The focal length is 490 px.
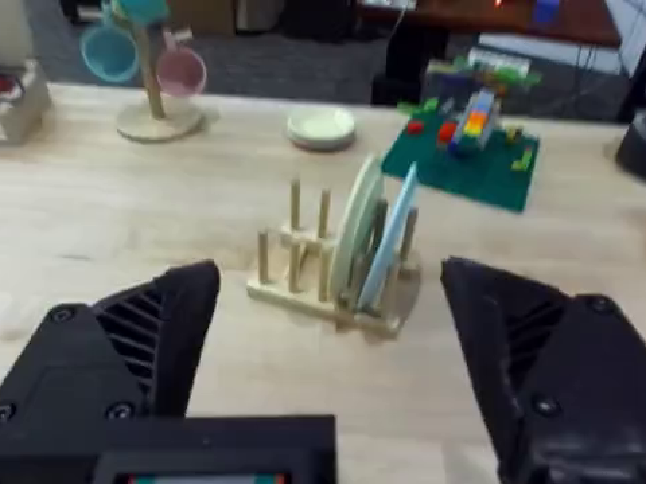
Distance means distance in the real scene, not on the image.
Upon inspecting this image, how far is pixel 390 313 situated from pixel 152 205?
26.3cm

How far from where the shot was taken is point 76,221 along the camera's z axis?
0.468 metres

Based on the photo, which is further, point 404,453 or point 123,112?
point 123,112

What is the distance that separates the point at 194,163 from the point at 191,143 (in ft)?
0.139

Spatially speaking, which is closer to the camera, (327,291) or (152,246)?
(327,291)

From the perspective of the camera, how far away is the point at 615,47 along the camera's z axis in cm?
117.7

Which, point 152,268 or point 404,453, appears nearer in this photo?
point 404,453

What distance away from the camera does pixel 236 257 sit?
0.443 m

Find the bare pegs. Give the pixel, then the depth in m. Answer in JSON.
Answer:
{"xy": [296, 207], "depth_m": 0.425}

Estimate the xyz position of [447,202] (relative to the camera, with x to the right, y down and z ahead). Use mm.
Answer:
(130, -42, 514)

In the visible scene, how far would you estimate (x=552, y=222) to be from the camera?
1.632ft

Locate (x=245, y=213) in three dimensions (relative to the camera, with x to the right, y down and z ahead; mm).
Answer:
(-76, -29, 487)

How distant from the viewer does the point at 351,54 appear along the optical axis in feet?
9.508

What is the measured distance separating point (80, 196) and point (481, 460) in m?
0.431

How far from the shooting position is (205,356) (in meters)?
0.368

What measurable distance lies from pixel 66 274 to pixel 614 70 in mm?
3150

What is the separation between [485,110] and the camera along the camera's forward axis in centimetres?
50.0

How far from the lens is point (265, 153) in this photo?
0.565 m
